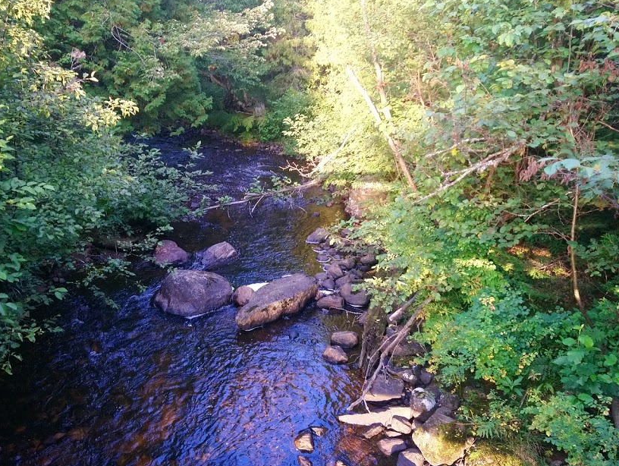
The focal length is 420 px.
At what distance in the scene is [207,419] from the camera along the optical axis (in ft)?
21.7

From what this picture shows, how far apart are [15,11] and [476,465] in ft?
26.7

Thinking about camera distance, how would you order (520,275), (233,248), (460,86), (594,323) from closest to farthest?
1. (460,86)
2. (594,323)
3. (520,275)
4. (233,248)

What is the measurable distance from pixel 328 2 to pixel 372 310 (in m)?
10.7

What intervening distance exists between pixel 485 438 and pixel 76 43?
18127 millimetres

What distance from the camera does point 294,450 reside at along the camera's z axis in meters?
6.15

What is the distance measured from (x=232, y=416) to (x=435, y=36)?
7.79 meters

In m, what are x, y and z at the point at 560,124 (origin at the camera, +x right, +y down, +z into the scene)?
(2.72, -1.18, 4.68)

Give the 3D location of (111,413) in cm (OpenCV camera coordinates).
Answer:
(-323, 293, 657)

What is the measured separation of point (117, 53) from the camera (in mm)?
16051

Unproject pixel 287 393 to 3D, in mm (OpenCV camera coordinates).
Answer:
(-389, 2803, 7219)

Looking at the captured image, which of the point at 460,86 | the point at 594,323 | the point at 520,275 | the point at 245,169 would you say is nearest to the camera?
the point at 460,86

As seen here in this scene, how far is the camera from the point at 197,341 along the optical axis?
8.42m

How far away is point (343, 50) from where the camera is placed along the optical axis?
10.7 metres

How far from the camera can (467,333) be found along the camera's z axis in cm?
565

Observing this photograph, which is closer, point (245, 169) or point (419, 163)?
point (419, 163)

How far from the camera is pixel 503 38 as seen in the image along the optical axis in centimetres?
415

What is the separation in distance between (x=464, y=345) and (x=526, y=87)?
10.9ft

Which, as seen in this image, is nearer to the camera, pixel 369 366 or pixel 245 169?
pixel 369 366

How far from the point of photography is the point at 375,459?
597cm

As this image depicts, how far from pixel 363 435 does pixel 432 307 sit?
2270 mm

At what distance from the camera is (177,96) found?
20215 mm

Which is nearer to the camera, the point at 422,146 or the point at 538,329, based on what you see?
the point at 538,329
